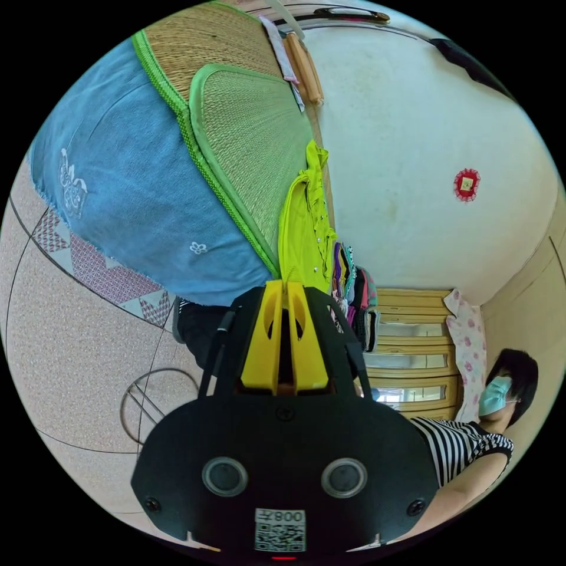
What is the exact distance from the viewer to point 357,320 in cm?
153.2

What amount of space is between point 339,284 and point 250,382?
1398 mm

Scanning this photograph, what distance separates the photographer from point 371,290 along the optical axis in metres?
1.689

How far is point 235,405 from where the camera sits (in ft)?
0.159

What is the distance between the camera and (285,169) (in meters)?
0.320

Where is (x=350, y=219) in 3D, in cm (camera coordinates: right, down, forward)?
(58.9, -63.4, 138.2)

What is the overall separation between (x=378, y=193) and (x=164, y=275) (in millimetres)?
1469

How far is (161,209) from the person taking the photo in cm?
13.8

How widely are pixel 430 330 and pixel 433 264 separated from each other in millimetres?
863

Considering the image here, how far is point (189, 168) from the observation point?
0.117 metres

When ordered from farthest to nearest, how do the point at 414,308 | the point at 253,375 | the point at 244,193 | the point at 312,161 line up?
the point at 414,308 → the point at 312,161 → the point at 244,193 → the point at 253,375

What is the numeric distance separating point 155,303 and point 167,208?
65.5 centimetres

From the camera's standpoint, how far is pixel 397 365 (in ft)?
5.298

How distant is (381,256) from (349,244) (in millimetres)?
408

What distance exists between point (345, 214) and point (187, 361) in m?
1.623

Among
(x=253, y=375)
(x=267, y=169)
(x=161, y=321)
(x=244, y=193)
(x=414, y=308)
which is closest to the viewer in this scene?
(x=253, y=375)

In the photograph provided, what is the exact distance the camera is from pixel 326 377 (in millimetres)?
63

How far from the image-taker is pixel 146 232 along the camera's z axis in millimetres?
173

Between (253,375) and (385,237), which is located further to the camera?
(385,237)

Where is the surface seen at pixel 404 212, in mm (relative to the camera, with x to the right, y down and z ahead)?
(1026, -657, 1137)

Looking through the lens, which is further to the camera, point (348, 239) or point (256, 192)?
point (348, 239)

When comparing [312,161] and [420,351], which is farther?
[420,351]

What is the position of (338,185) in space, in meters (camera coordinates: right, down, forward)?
(0.416, -0.817, 1.134)
